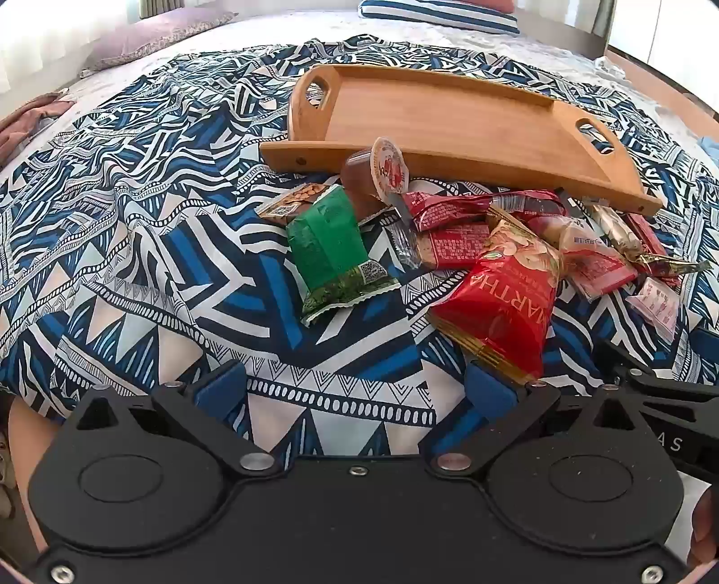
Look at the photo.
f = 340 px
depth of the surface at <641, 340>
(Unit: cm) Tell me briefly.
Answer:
The camera sees the surface at <641, 340> at a depth of 15.8 centimetres.
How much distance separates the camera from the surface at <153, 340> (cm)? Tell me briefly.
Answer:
Measured from the camera, the surface at <153, 340> is 14.7 centimetres away.
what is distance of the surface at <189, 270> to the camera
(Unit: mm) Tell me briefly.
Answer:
The distance from the camera to the surface at <189, 270> is 179 millimetres.
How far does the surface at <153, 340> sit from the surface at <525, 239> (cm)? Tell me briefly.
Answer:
The surface at <153, 340> lies at a distance from the surface at <525, 239> of about 19.8 centimetres.
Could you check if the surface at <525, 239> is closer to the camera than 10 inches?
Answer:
yep
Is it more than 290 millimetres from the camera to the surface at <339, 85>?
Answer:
yep
